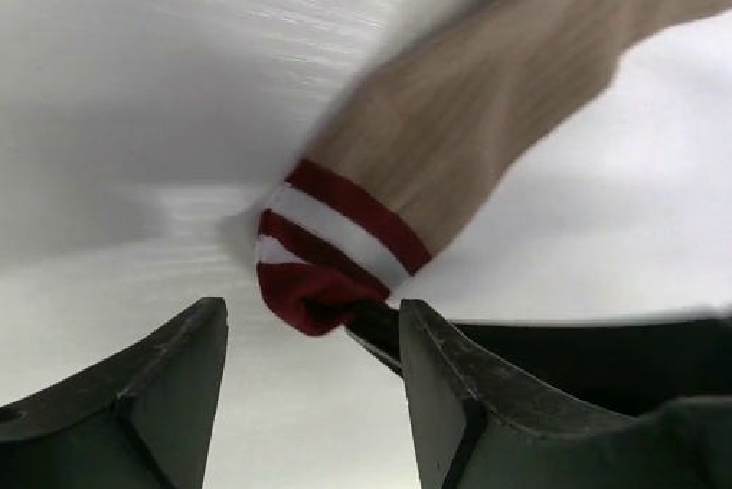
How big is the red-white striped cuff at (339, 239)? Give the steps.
Actual span ≈ 5.1 cm
Opposite edges: (277, 315), (374, 199)
Span in pixels = √((374 - 277)² + (315 - 199)²) = 151 px
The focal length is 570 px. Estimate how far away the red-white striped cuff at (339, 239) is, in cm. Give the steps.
Distance from the camera = focal length · actual span / span in pixels = 570 · 5.1 / 151 = 19.3 cm
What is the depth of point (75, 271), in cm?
15.9
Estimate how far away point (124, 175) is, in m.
0.151
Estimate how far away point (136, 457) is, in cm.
8.6
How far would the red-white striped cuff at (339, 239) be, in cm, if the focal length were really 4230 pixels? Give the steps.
Distance from the camera = focal length · actual span / span in pixels = 4230 · 5.1 / 151 = 142.9 cm
